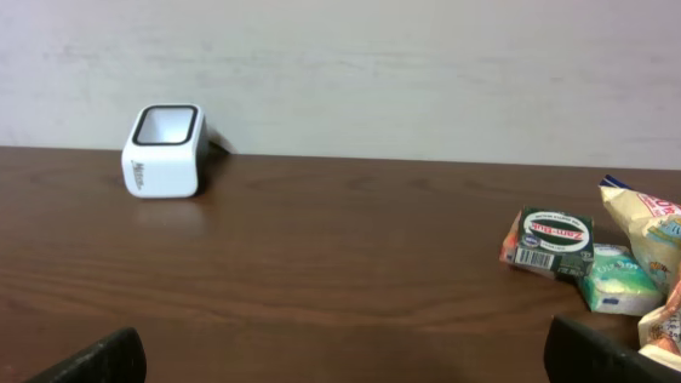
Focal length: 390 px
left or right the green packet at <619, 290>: Right.
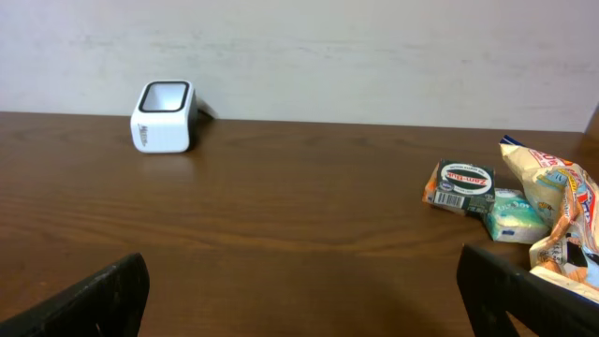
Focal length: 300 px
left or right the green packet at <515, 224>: Right.
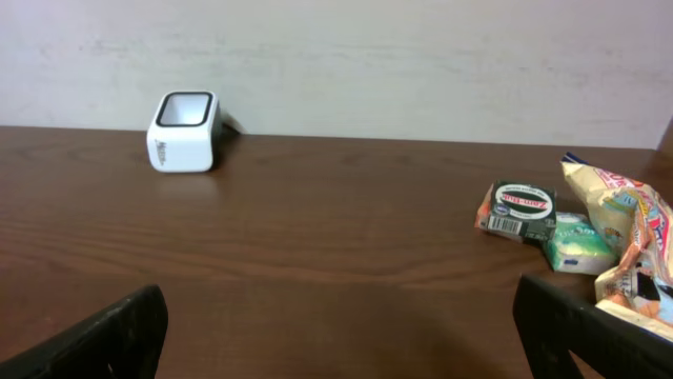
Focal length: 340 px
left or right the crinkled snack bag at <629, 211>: Right.
